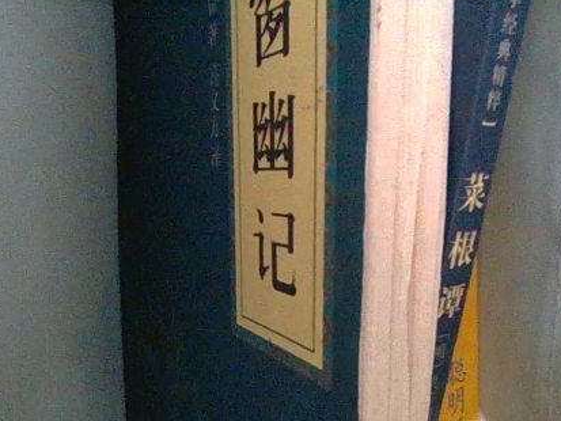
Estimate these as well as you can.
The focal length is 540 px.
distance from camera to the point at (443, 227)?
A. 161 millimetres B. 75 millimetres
B
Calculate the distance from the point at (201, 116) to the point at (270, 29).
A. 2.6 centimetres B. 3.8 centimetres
A
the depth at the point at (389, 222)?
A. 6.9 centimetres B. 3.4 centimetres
A
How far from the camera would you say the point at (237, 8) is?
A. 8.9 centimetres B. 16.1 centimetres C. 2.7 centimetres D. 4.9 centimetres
A
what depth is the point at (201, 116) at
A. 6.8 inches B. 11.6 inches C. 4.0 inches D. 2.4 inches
C
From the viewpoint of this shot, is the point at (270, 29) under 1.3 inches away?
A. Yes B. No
B
